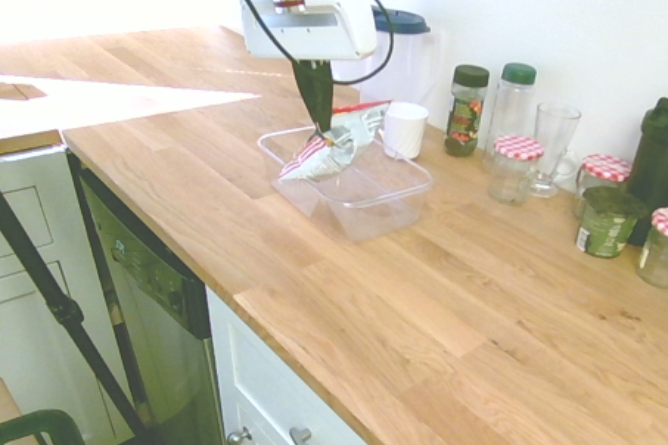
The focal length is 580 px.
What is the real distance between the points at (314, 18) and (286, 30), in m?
0.051
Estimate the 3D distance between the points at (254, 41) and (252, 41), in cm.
0.3
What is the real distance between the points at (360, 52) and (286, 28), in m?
0.116
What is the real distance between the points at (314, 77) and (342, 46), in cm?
7.4
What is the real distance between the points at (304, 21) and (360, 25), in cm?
8.4
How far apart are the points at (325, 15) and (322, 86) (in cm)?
9.1
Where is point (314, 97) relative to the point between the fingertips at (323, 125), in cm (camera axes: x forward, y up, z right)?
-3.3, 2.7, -0.8
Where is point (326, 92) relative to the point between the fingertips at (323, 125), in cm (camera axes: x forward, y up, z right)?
-3.5, 3.4, 0.8
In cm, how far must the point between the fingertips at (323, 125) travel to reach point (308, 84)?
6.0
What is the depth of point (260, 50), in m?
0.772
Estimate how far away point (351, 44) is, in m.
0.680
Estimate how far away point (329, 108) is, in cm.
78.3
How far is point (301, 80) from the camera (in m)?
0.765
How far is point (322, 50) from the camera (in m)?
0.711
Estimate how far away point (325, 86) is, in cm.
75.8
